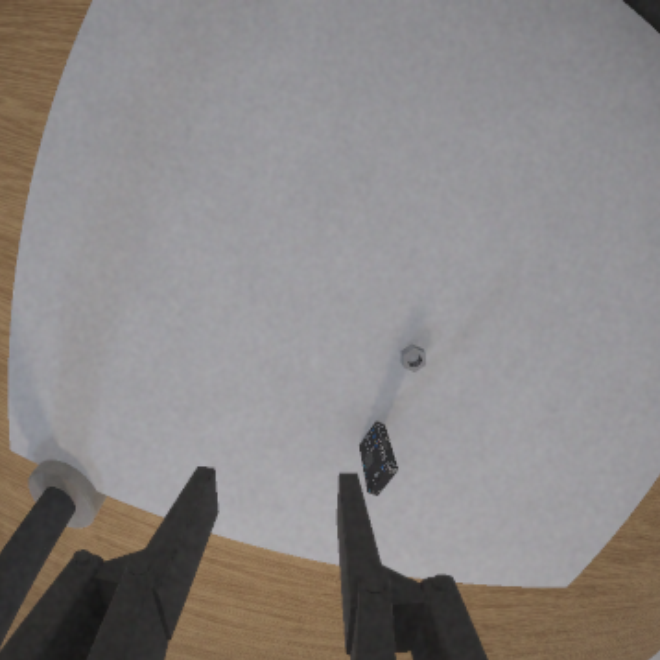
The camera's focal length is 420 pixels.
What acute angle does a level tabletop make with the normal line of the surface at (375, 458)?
0°
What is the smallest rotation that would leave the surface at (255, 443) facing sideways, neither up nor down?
90°
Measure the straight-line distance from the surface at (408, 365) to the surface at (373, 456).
81 millimetres
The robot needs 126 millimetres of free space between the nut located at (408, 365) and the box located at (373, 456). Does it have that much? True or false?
false
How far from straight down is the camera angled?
19°
